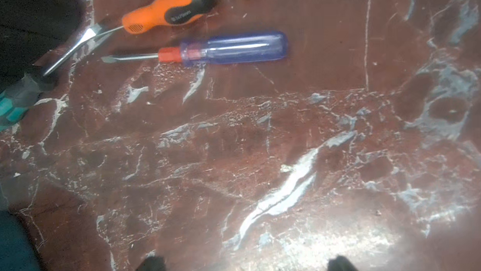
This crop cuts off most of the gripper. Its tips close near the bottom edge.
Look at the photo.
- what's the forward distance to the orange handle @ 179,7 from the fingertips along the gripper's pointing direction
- ~15 centimetres
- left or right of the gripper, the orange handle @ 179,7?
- Left
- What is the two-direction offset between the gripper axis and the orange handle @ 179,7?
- Left by 5 centimetres, up by 7 centimetres
